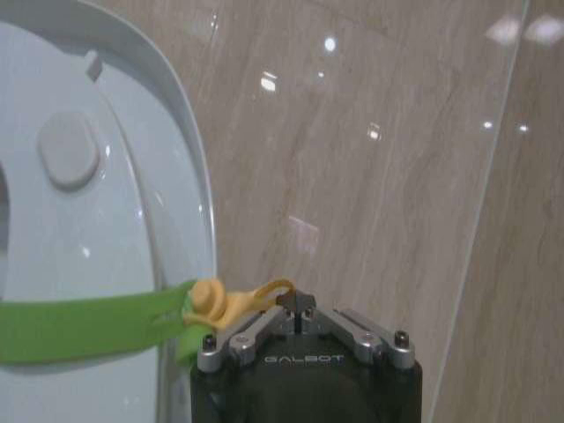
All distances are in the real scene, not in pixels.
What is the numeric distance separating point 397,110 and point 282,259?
1.108ft

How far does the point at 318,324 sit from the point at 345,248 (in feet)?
1.461

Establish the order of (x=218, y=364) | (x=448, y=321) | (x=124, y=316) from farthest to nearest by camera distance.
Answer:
(x=448, y=321) → (x=124, y=316) → (x=218, y=364)

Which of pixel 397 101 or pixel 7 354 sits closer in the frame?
pixel 7 354

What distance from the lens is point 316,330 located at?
153mm

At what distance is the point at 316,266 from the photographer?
0.583 metres

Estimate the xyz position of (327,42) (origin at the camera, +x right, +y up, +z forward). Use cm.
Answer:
(9.0, 27.3, 60.7)

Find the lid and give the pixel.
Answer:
[97,203]

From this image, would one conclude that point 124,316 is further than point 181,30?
No

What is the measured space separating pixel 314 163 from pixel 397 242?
0.210m

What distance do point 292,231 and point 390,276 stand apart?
21.3 cm

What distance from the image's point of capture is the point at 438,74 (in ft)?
1.996

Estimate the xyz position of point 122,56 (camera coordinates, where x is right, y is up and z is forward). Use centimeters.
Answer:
(-13.9, 10.1, 24.4)

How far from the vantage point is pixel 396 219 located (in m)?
0.590

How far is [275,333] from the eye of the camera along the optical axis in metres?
0.145

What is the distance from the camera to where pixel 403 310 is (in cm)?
58.1

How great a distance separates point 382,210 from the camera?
0.591 m

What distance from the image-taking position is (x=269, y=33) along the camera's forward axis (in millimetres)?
606
